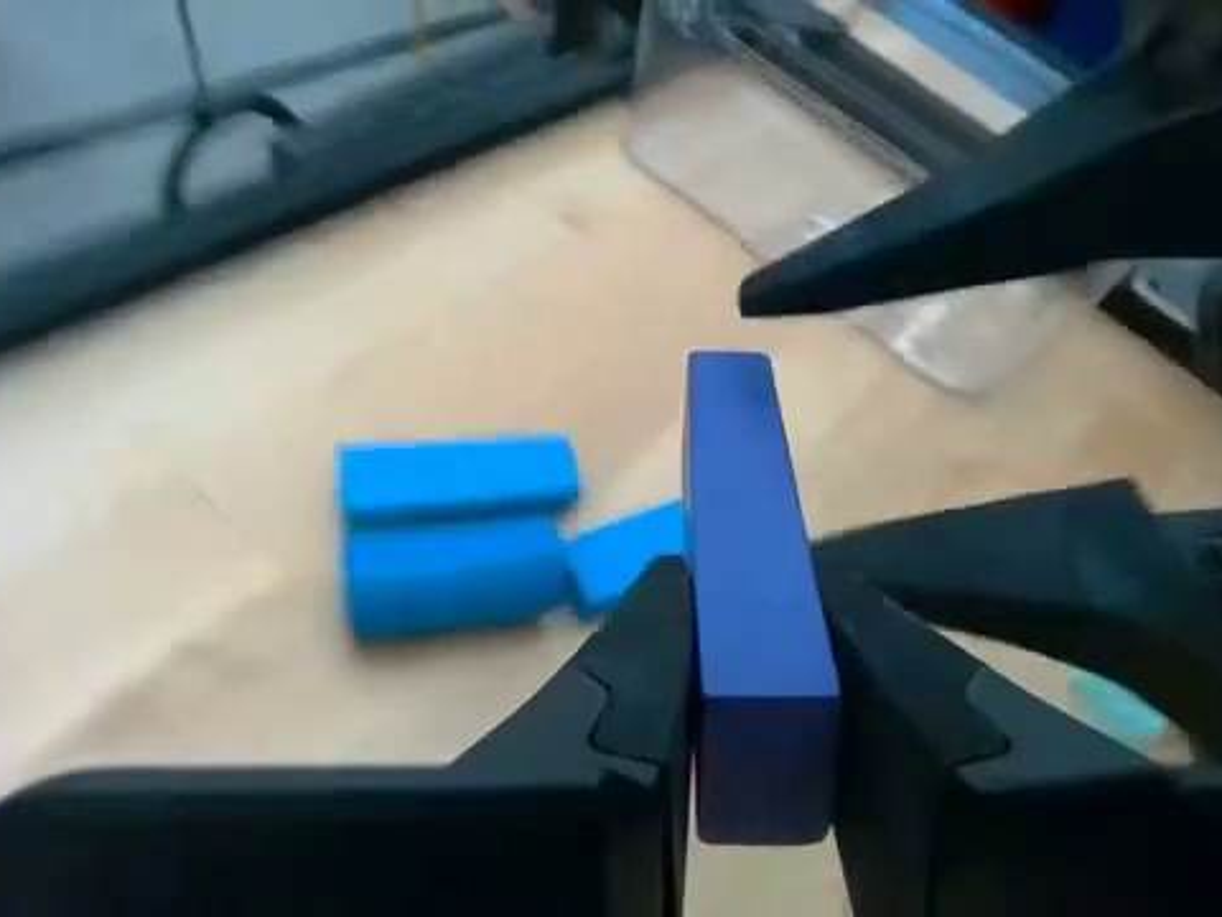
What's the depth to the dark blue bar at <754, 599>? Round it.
3 inches
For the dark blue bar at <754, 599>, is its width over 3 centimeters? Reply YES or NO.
NO
